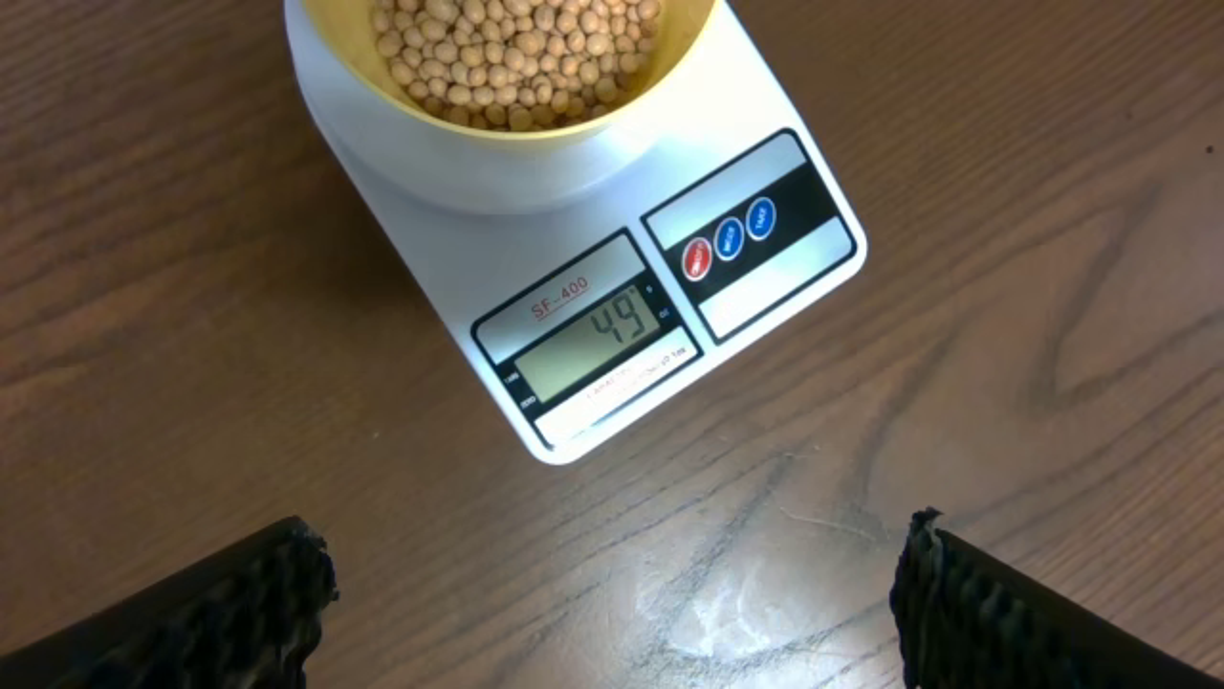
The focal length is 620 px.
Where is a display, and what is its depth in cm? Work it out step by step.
Location: (588, 343)
Edges: (526, 382), (645, 306)
Size in pixels = sqrt((645 - 526)^2 + (382 - 306)^2) = 141 px
Physical size ≈ 5.1 cm
Depth = focal length * physical size / size in pixels = 620 * 5.1 / 141 = 22.4 cm
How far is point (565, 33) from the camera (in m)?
0.197
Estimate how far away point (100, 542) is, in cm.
22.7
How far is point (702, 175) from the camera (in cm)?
22.8
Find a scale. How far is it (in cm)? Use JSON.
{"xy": [614, 257], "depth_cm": 22.5}
